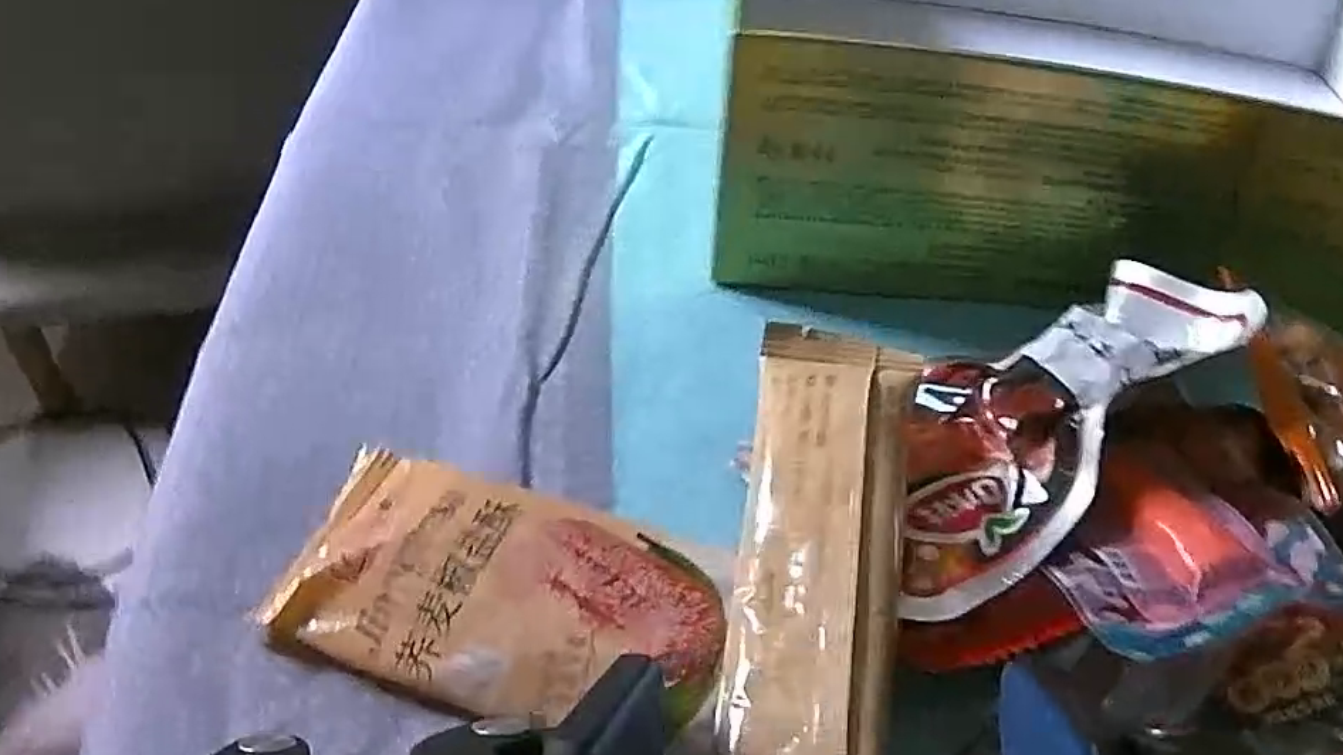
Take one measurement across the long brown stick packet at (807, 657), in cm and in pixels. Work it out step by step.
Actual size ≈ 2.3 cm
Edges: (727, 647), (893, 668)
Size in pixels = √((893 - 727)² + (668 - 647)²) = 167 px
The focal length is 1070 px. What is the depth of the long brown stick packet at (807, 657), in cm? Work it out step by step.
Distance = focal length · actual size / size in pixels = 1070 · 2.3 / 167 = 14.7 cm
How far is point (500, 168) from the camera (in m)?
0.289
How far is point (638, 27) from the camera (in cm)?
36.6
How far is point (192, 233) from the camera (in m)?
0.753
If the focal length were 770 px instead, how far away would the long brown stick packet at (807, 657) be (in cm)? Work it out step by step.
Distance = focal length · actual size / size in pixels = 770 · 2.3 / 167 = 10.6 cm
